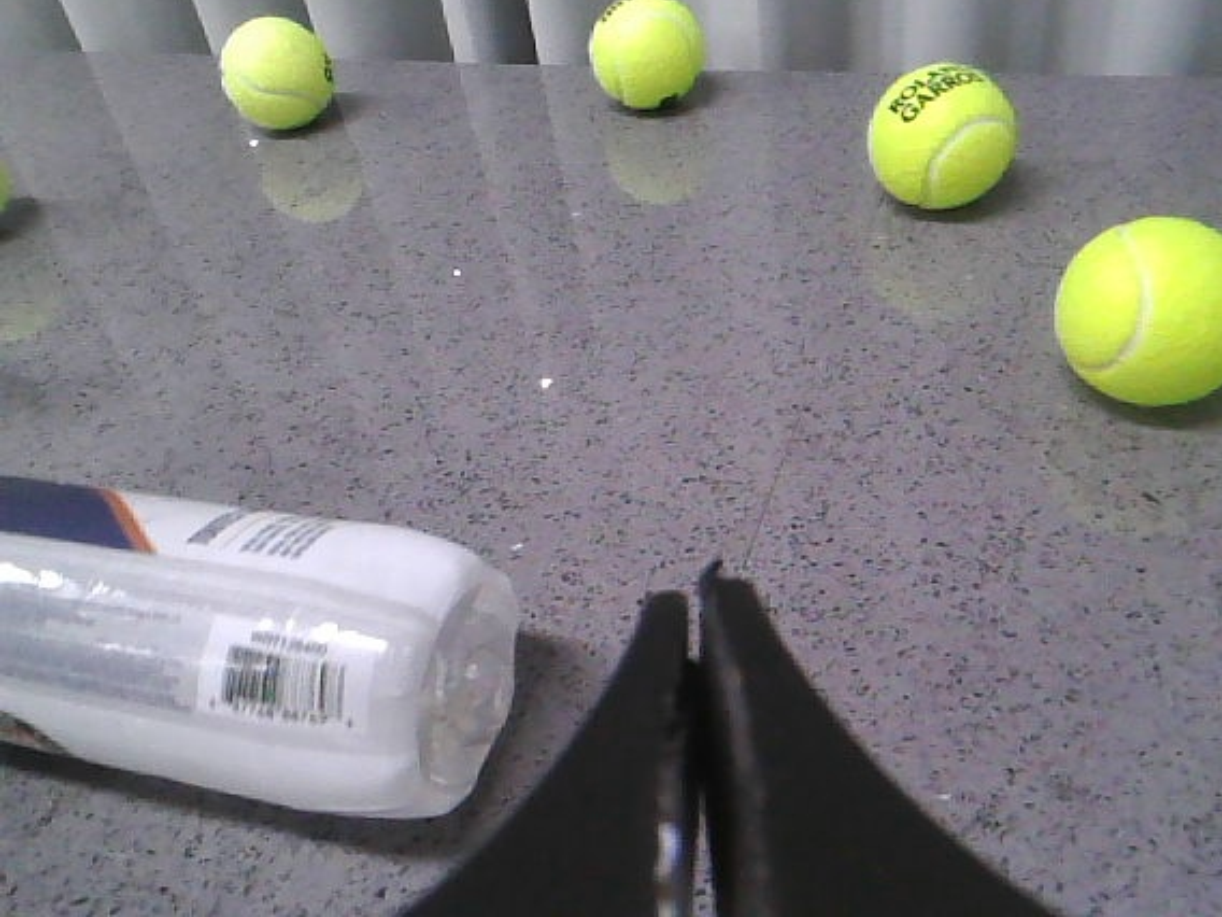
**From where this photo was taken, how far away is the tennis ball near (943, 125)? Tell me briefly.**
Along the camera's viewing axis, the tennis ball near (943, 125) is 0.470 metres out.

**How wide is the tennis ball near (943, 125), for grasping purposes? Tell me briefly.**
The span of the tennis ball near (943, 125) from edge to edge is 0.067 metres.

